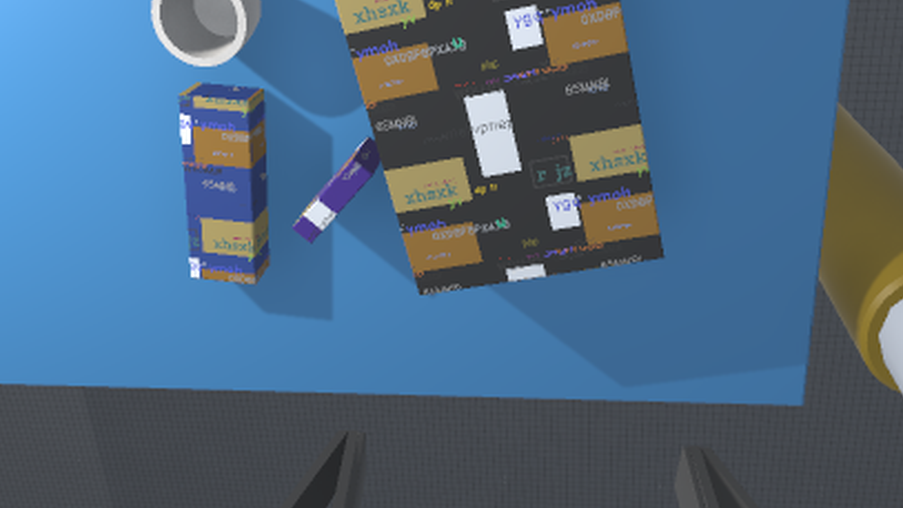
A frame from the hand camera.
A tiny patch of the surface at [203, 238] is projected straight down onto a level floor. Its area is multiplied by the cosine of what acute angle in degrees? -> 0
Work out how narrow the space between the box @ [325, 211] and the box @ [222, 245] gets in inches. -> 1.0
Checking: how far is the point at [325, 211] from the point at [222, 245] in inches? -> 2.9
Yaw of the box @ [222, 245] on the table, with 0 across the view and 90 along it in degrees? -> 87
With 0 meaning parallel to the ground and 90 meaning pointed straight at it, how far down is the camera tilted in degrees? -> 62
